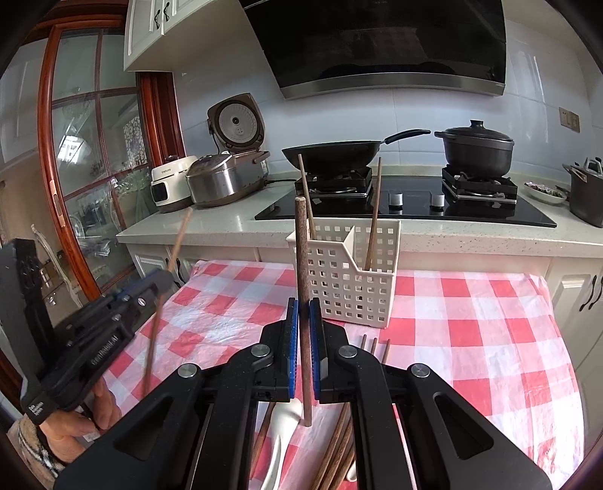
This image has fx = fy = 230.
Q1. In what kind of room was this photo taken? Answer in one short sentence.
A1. It was taken in a kitchen.

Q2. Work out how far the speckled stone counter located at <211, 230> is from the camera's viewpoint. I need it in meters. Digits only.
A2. 0.584

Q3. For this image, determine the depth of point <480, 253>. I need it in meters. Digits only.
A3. 0.353

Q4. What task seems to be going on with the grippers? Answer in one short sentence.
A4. Chopsticks are being picked up and put into a holder.

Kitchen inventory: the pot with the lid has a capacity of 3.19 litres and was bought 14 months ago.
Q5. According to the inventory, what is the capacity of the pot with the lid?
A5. 3.19 litres

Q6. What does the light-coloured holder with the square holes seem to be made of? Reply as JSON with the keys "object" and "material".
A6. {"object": "holder with square holes", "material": "plastic"}

